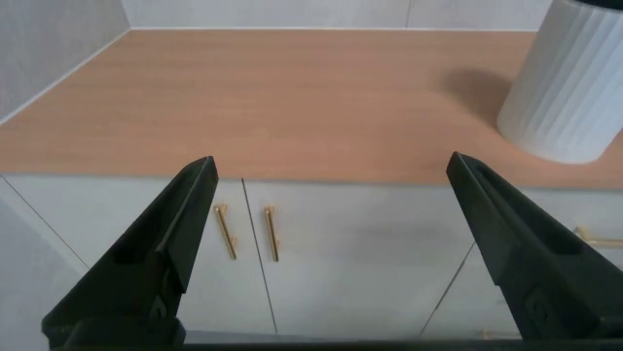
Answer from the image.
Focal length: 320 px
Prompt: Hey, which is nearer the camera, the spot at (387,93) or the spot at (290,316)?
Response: The spot at (387,93).

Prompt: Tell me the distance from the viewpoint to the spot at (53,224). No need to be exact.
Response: About 60 cm.

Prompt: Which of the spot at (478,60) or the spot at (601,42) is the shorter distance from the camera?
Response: The spot at (601,42).

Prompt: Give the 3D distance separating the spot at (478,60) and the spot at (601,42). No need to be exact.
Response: About 40 cm.

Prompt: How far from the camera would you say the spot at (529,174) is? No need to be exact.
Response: About 44 cm.

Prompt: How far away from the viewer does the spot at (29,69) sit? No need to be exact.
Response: About 59 cm.

